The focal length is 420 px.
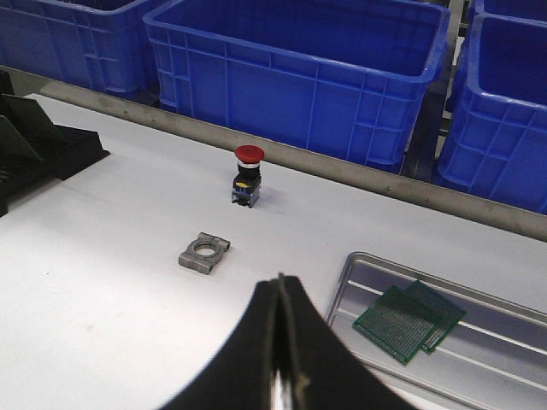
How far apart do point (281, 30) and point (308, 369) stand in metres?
0.856

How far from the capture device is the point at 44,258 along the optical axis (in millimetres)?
446

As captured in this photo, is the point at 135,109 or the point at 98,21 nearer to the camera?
the point at 98,21

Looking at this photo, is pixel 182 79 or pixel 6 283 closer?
pixel 6 283

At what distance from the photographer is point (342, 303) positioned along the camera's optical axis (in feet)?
1.424

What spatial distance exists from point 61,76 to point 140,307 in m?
0.537

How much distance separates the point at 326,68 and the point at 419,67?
31.5cm

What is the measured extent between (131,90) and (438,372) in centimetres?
63.3

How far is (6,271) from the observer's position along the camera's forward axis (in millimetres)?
426

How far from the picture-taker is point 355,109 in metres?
0.574

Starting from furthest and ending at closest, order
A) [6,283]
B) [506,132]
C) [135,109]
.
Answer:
1. [135,109]
2. [506,132]
3. [6,283]

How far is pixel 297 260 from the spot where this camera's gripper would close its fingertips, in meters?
0.370

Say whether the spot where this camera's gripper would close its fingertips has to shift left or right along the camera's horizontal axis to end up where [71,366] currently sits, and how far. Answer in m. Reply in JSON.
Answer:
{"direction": "left", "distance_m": 0.170}

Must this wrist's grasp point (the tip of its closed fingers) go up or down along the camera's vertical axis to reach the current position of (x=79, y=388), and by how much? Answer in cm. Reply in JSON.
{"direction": "down", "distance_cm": 12.0}

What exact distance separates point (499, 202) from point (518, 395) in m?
0.276

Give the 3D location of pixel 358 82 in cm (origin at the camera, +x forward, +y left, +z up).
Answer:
(54.5, -10.6, 14.8)

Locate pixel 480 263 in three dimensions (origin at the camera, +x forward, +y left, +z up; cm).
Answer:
(51.2, -24.8, -8.2)

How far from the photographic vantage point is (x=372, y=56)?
80.8cm

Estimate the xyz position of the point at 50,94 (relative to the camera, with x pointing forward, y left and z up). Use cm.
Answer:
(77.5, 41.5, 18.7)

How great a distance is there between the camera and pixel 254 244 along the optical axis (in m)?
0.499

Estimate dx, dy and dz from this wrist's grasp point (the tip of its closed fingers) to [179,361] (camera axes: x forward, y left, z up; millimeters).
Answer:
(244, 85, -110)

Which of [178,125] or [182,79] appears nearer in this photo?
[182,79]

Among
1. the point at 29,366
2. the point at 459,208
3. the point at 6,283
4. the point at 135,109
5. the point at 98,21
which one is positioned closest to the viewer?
the point at 29,366

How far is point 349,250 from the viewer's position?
50.9cm

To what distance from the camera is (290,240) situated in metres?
0.512

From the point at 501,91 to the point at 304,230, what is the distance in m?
0.470

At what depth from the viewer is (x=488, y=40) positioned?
2.305ft
